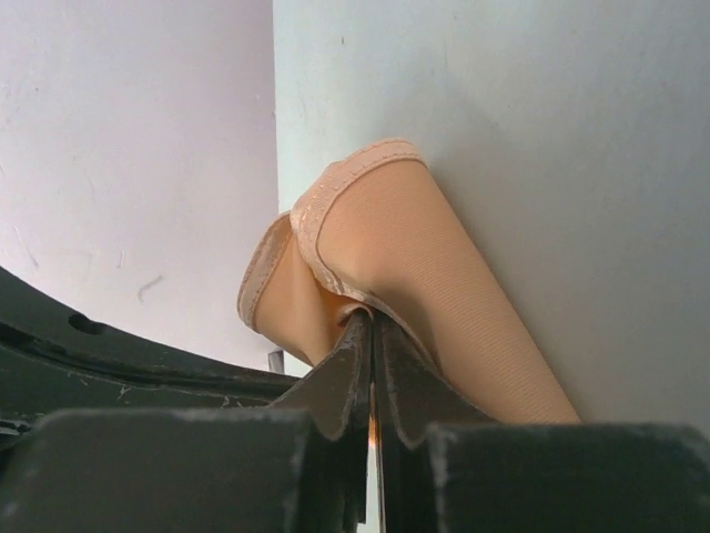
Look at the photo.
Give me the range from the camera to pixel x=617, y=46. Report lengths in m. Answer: roughly 0.071 meters
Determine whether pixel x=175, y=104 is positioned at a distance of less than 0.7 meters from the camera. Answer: yes
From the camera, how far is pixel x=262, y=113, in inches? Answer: roughly 16.3 inches
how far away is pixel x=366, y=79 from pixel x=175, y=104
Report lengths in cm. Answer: roughly 27.2 centimeters
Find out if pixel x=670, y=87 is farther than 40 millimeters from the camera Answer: yes
